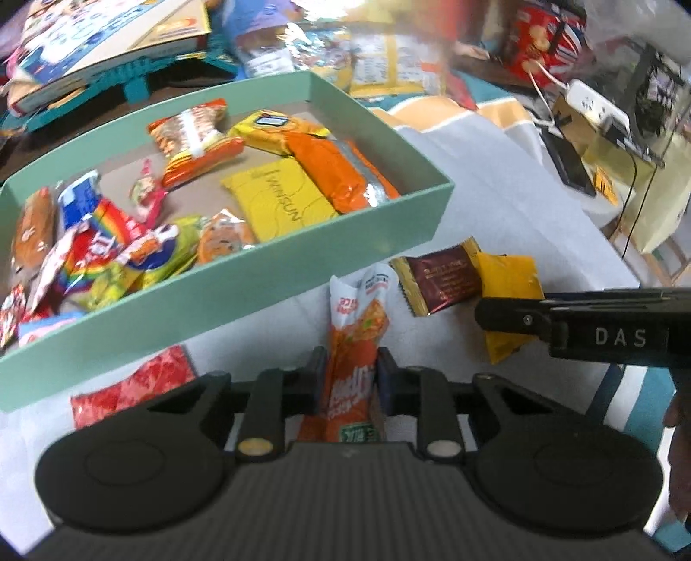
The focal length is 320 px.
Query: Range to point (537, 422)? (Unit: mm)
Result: From where the picture was taken, point (537, 422) is about 62 millimeters away.
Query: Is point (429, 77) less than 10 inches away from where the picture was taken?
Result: no
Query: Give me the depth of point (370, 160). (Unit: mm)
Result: Point (370, 160) appears at a camera distance of 278 millimeters.
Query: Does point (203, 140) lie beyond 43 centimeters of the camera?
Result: no
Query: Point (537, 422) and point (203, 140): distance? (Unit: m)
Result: The distance separating point (537, 422) and point (203, 140) is roughly 0.277 meters.
